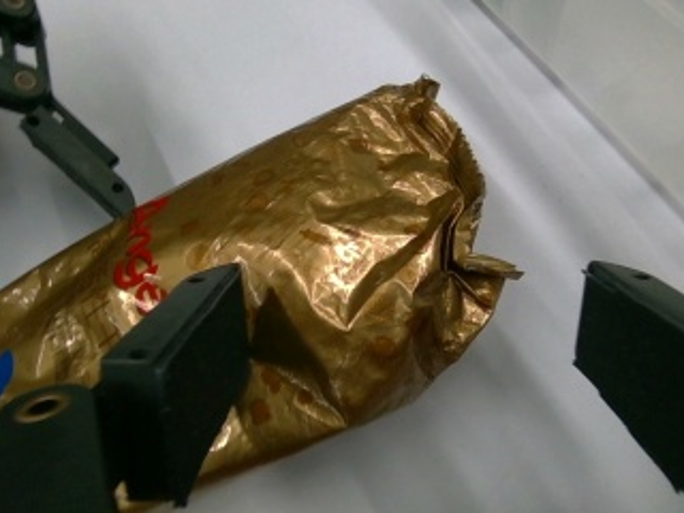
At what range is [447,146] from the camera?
0.388 ft

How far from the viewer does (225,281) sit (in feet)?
0.28

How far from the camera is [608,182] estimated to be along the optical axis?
13.8 centimetres

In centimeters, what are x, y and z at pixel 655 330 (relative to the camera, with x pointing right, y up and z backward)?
(5.0, -1.2, -7.0)

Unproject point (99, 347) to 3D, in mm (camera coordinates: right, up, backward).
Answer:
(-57, -21, -113)

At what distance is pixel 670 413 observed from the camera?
0.07 metres

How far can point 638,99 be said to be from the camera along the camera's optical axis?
0.390 ft

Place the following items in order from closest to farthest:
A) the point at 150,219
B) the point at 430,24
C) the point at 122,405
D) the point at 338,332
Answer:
the point at 122,405 → the point at 338,332 → the point at 150,219 → the point at 430,24

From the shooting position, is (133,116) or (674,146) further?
(133,116)

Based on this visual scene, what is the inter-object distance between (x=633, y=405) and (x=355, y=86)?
0.14m

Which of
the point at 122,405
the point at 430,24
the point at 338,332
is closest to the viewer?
the point at 122,405

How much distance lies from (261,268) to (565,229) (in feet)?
0.29

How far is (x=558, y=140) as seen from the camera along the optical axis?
0.15m

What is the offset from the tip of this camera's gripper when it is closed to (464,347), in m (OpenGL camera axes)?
(0.012, -0.015, 0.006)

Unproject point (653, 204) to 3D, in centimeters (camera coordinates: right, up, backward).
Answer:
(9.3, 1.6, -13.2)

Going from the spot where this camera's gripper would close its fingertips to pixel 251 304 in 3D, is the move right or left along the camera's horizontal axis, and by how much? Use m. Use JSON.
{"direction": "left", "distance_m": 0.037}

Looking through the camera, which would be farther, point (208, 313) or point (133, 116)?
point (133, 116)

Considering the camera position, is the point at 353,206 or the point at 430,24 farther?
the point at 430,24

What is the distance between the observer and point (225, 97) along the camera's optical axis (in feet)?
0.60

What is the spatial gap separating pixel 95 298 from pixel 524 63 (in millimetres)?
157

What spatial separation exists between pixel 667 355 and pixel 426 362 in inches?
1.97

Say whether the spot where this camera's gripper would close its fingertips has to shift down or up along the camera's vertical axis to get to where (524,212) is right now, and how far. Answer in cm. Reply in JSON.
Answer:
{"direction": "up", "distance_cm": 2.0}

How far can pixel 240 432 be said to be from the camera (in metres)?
0.10

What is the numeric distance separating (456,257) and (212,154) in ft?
0.35

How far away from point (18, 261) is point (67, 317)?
6.9cm

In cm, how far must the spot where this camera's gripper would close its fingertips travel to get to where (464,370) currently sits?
3.2

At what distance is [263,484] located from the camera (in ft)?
0.40
